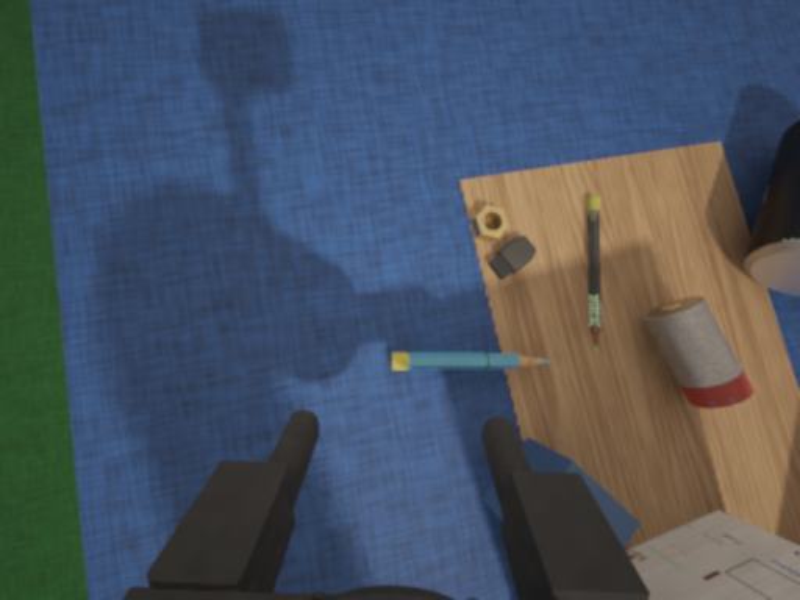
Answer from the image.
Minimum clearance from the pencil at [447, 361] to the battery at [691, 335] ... 2.7 inches
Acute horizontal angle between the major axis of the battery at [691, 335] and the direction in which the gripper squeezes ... 61 degrees
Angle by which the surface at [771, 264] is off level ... 89 degrees
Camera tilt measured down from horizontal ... 79 degrees
